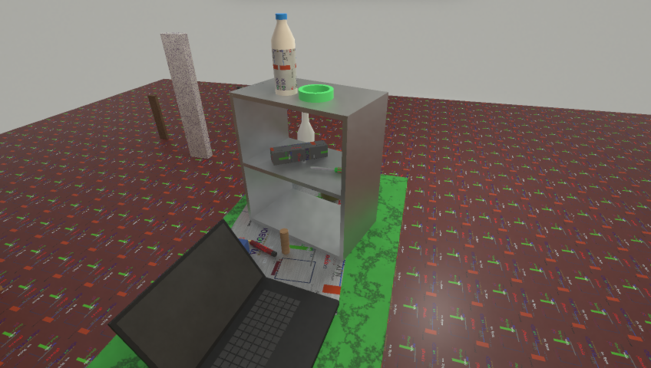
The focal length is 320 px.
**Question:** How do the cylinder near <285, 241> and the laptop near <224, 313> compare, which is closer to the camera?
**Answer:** laptop

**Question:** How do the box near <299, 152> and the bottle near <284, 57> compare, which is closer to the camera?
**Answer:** bottle

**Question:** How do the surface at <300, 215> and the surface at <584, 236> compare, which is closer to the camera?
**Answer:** surface at <300, 215>

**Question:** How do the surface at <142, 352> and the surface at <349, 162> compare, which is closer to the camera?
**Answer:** surface at <142, 352>

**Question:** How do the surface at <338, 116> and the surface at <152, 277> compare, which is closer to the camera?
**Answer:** surface at <338, 116>

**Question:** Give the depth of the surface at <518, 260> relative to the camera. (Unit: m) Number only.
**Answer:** 2.079

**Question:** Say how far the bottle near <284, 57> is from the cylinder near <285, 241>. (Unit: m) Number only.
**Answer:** 0.539

